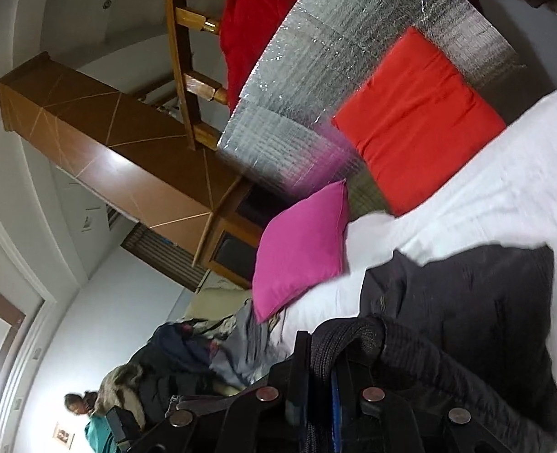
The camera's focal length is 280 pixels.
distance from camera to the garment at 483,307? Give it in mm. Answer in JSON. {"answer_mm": 249}
